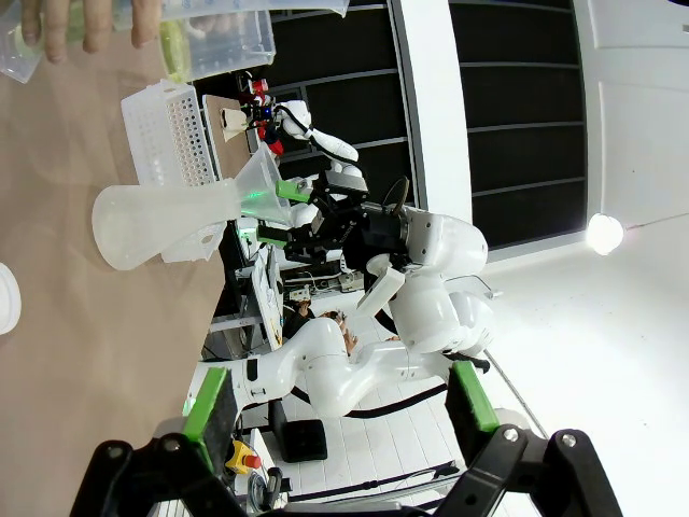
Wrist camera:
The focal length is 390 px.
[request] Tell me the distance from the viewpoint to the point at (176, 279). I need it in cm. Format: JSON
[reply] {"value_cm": 61.8}
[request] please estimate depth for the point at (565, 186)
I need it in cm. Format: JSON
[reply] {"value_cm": 529.3}
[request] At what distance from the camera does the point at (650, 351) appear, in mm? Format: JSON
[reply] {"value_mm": 3215}
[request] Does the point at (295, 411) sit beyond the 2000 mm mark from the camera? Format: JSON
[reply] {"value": true}
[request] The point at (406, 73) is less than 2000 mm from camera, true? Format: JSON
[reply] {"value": false}
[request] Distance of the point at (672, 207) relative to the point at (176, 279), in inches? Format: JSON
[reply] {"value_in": 224.1}
